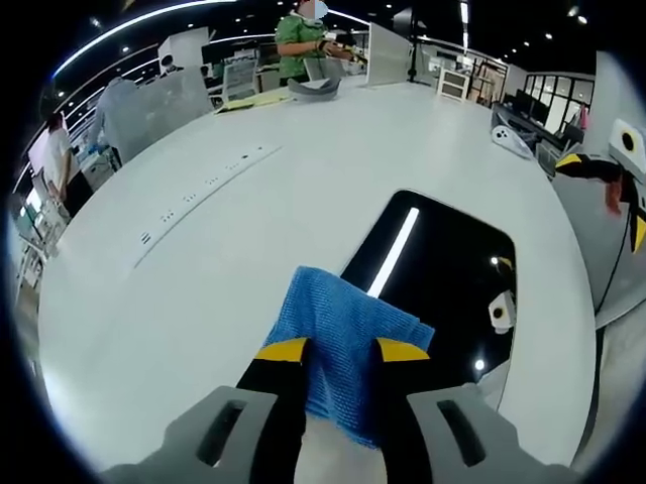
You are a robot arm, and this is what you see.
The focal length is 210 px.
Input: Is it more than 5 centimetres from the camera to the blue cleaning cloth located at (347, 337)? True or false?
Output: True.
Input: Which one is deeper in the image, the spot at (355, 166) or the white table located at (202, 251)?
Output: The spot at (355, 166).
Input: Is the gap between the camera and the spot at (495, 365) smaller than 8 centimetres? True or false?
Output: False.
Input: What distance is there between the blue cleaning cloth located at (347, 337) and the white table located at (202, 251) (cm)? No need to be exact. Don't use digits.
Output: Seventeen centimetres.
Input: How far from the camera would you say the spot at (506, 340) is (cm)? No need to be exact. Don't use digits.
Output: Twelve centimetres.
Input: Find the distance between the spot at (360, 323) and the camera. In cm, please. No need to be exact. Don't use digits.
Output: Twelve centimetres.
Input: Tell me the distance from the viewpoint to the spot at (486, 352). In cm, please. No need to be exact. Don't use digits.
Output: Twelve centimetres.
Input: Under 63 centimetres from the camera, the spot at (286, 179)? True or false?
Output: True.
